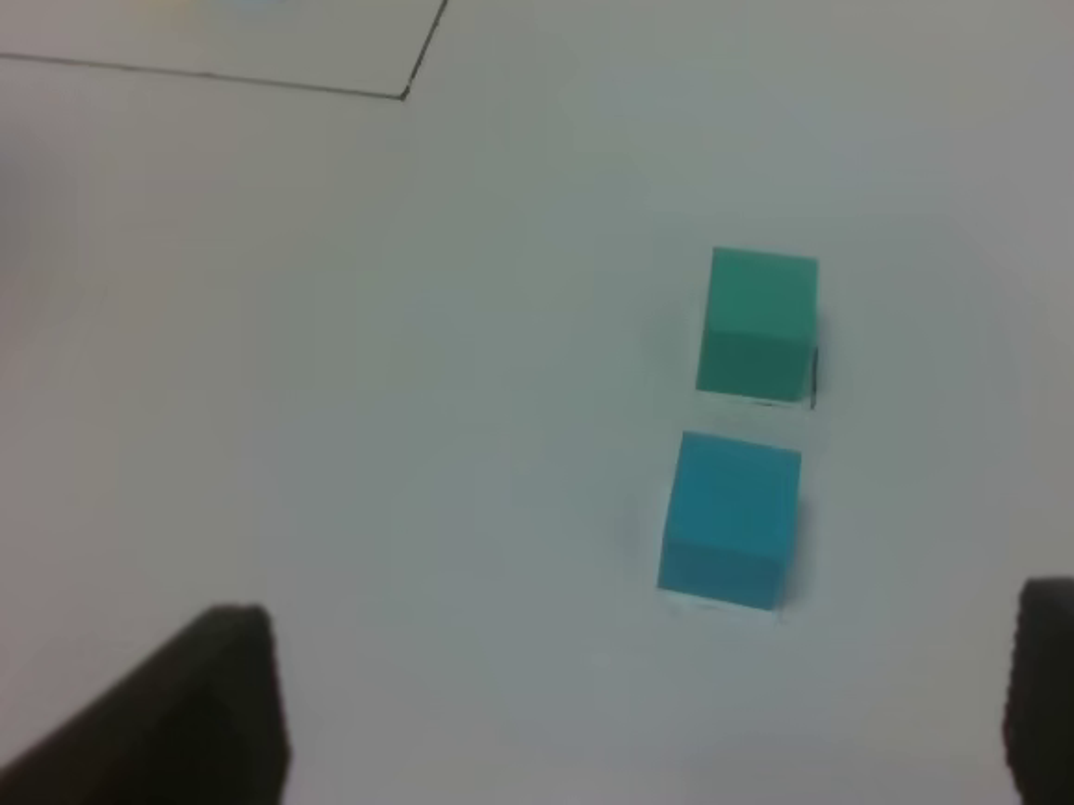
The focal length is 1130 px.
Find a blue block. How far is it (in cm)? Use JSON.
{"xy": [735, 494], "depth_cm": 36.3}
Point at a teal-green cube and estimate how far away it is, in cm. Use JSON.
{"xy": [761, 318], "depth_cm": 41.0}
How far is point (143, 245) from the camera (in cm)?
47.2
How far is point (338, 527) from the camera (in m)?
0.392
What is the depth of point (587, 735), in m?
0.350
